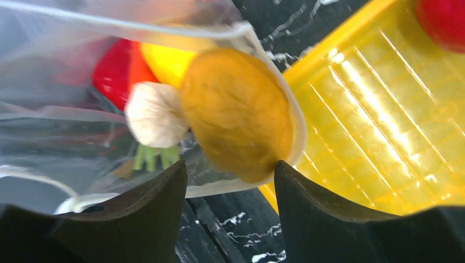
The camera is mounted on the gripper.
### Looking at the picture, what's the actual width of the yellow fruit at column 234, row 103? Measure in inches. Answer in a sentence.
The width of the yellow fruit at column 234, row 103 is 2.3 in.

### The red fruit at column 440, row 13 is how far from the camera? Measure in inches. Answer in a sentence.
In camera coordinates, the red fruit at column 440, row 13 has a depth of 7.1 in.

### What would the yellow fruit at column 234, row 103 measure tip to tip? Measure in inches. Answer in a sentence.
The maximum extent of the yellow fruit at column 234, row 103 is roughly 3.3 in.

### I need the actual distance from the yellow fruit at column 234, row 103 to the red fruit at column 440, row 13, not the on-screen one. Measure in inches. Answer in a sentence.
A string stretched from the yellow fruit at column 234, row 103 to the red fruit at column 440, row 13 would measure 7.2 in.

